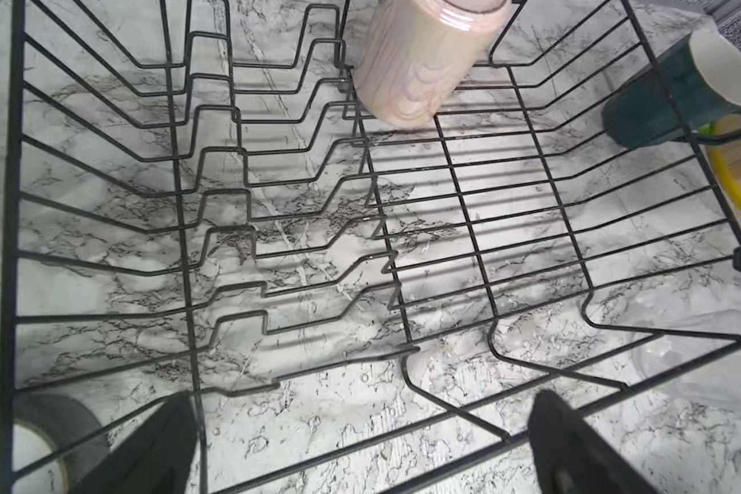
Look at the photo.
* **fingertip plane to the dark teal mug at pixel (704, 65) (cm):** 30
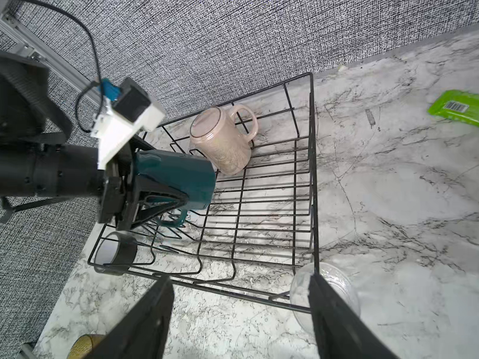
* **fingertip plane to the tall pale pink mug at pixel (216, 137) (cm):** 30
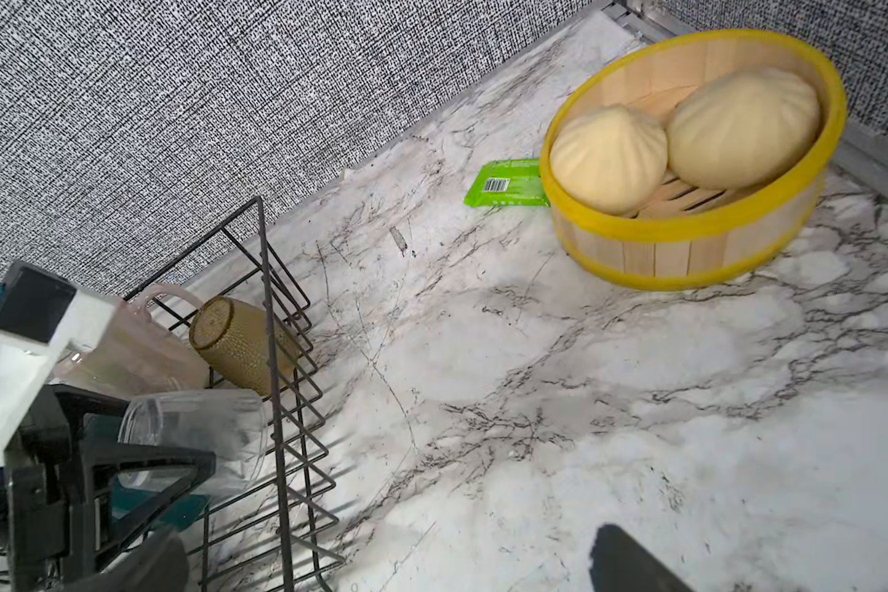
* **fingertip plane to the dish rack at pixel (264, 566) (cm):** 16
